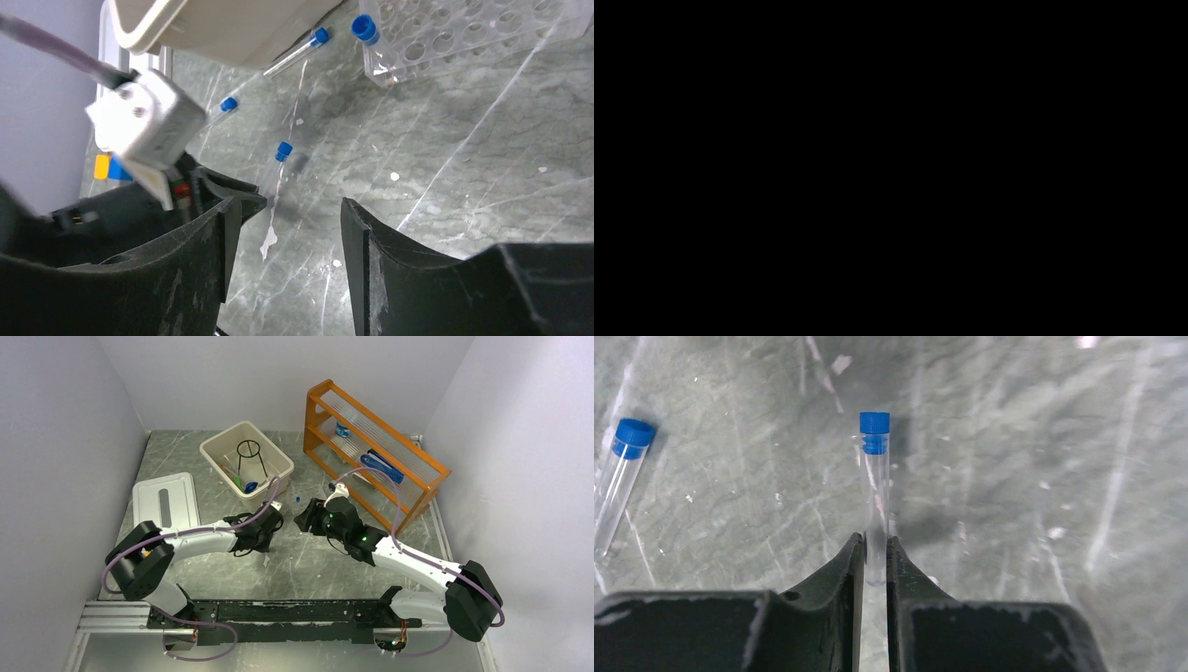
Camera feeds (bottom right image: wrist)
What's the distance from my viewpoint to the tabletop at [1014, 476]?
About 16 cm
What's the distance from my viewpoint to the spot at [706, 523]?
About 16 cm
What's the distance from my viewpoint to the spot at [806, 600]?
About 7 cm
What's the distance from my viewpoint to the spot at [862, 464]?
About 15 cm
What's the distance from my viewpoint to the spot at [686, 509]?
About 16 cm
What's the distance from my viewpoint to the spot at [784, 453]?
About 15 cm
